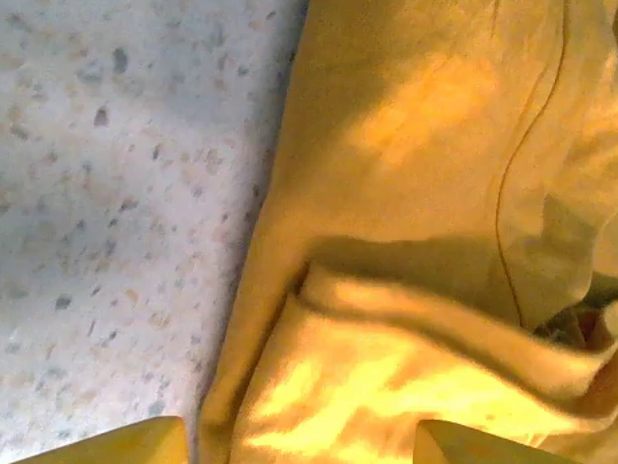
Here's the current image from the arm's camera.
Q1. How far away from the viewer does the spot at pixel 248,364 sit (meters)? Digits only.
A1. 0.132

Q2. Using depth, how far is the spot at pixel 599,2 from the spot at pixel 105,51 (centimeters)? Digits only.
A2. 13.9

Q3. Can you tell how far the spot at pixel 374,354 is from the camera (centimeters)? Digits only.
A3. 13.4

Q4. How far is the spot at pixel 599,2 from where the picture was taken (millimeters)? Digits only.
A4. 156

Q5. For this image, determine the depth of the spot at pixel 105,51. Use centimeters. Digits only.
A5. 10.1

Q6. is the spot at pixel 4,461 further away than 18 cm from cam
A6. No

